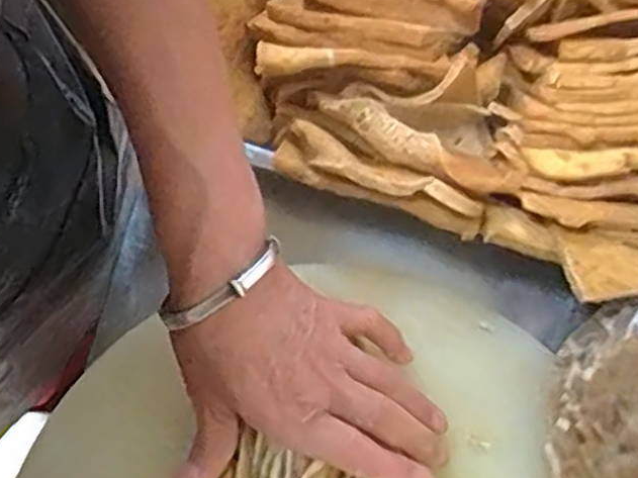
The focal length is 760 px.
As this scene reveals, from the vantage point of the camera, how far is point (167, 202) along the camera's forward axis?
0.34 m

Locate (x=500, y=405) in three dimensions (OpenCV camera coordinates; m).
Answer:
(0.100, 0.091, 0.443)

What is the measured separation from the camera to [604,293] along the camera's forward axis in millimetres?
417

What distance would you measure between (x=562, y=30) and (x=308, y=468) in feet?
0.97

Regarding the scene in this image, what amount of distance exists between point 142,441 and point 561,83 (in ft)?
1.09

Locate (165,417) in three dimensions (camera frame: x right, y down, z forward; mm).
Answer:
(-96, 109, 474)

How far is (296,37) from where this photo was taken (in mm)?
469

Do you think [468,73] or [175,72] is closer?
[175,72]

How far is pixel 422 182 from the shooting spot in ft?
1.37

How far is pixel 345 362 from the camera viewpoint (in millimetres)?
402

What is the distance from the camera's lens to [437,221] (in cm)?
43.0

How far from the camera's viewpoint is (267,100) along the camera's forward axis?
0.49 meters

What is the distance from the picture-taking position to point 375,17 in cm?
45.8

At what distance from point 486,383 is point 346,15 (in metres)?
0.23

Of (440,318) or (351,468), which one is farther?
(440,318)

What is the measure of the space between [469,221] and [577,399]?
11.0cm

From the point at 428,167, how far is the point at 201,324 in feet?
0.50

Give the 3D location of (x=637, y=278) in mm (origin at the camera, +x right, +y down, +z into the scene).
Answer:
(169, 19, 423)

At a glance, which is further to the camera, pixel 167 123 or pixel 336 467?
pixel 336 467

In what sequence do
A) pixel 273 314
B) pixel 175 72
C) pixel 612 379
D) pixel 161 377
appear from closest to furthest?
1. pixel 175 72
2. pixel 273 314
3. pixel 612 379
4. pixel 161 377

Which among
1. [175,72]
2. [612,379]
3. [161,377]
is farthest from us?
[161,377]

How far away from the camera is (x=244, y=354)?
0.36 metres
